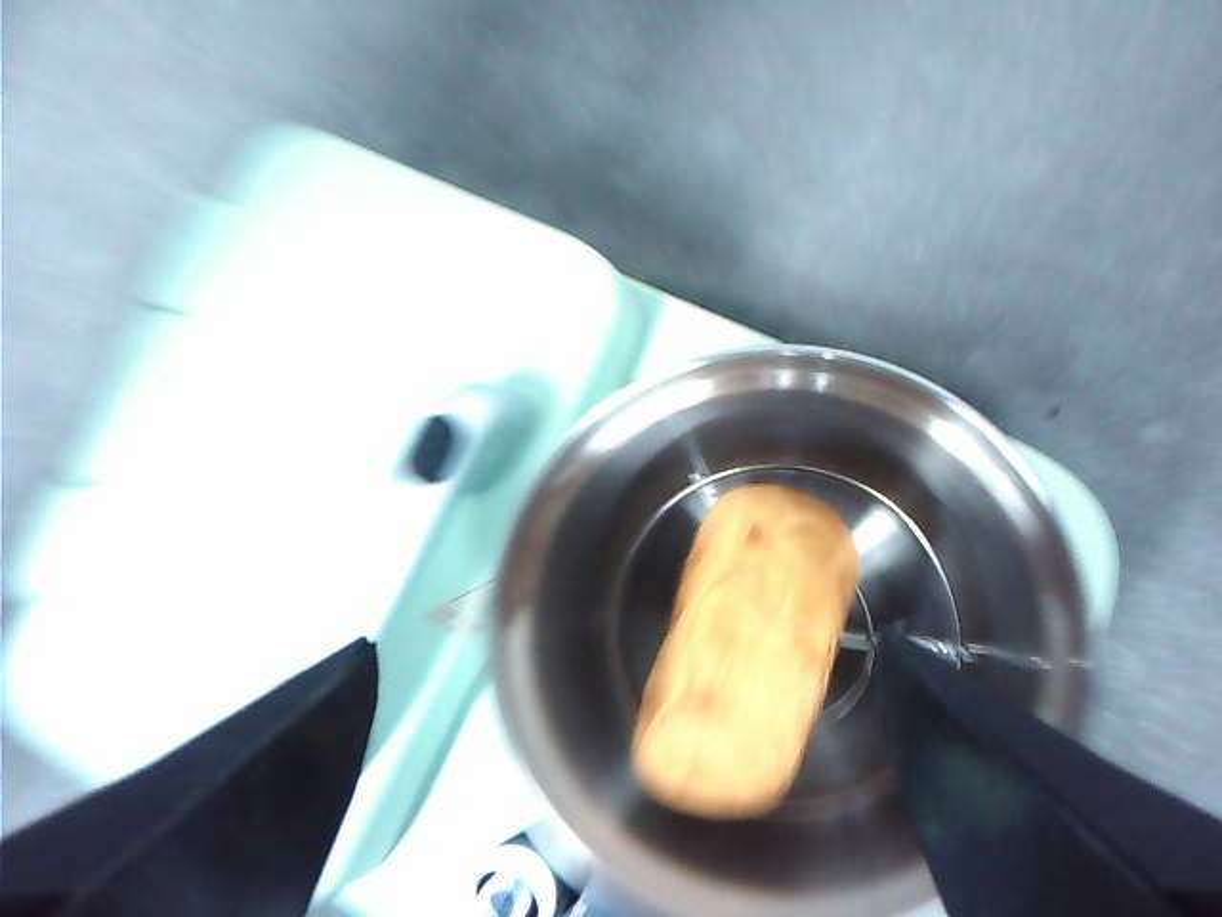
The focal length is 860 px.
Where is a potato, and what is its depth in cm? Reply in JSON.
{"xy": [736, 686], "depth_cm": 22.4}
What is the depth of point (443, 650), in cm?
29.3
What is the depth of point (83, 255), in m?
0.44
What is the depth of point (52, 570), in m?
0.32
